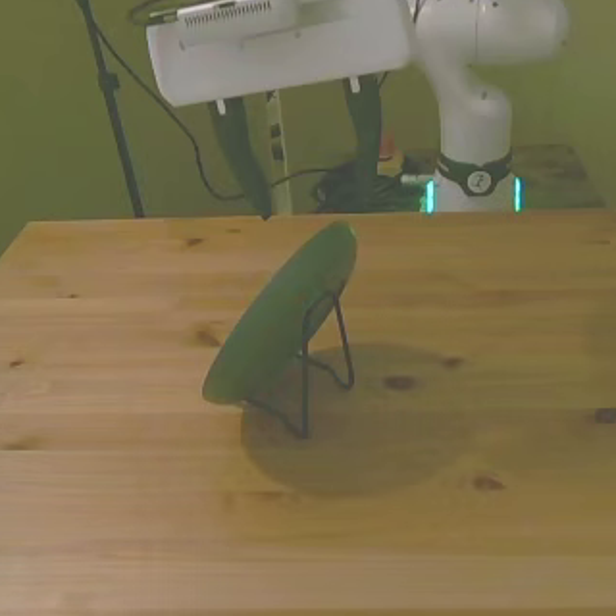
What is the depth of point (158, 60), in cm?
55.8
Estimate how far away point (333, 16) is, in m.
0.510
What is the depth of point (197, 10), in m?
0.534
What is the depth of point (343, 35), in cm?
51.3
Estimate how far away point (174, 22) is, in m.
0.546
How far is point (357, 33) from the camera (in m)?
0.510
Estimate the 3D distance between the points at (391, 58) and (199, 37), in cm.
14.7
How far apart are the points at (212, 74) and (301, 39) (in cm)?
7.6
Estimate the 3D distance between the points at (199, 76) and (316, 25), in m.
0.101
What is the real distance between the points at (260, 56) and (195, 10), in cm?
5.7
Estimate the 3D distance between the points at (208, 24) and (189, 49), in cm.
2.4
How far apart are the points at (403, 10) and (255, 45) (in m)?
0.109
